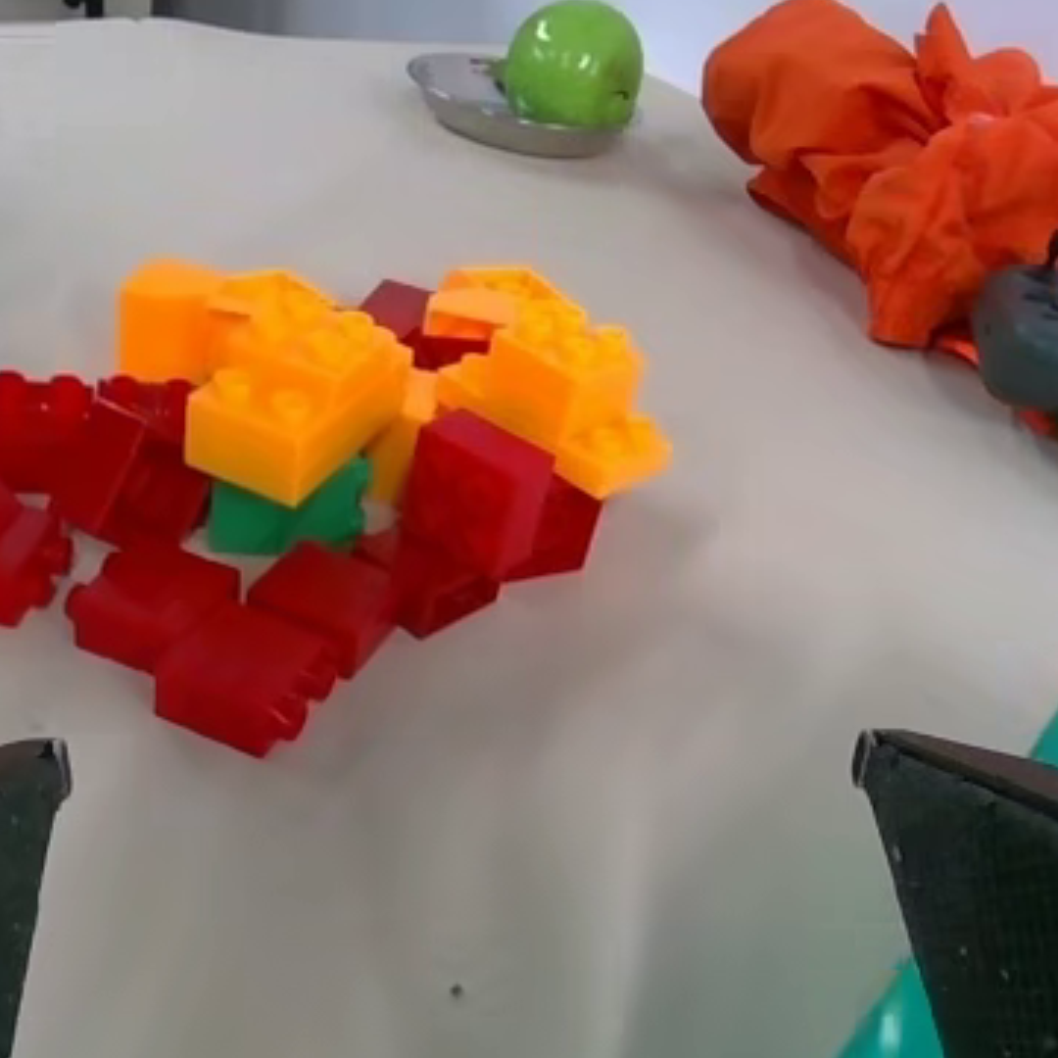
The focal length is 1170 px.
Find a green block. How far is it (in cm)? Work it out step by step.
Location: (289, 512)
Opposite edges: (208, 526), (359, 500)
Apparent span = sqrt((359 - 208)^2 + (526 - 500)^2) = 153 px
True span ≈ 3.8 cm
Depth = focal length * true span / apparent span = 1170 * 3.8 / 153 = 29.1 cm
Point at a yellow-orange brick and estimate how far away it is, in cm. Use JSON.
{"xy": [292, 404], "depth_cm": 26.3}
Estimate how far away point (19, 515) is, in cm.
27.2
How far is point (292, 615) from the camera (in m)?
0.268
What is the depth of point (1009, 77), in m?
0.537
